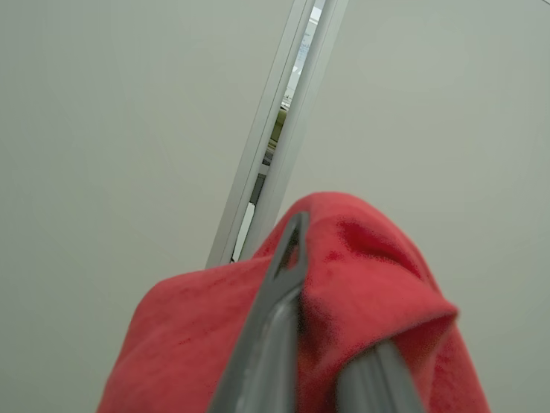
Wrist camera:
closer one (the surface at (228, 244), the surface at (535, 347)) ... The surface at (228, 244).
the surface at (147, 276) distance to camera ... 53 centimeters.
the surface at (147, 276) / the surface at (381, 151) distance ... 40 centimeters.
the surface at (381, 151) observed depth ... 58 centimeters.
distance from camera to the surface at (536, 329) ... 70 centimeters.
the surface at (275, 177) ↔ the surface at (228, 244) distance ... 12 centimeters.
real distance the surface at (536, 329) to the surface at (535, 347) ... 4 centimeters.
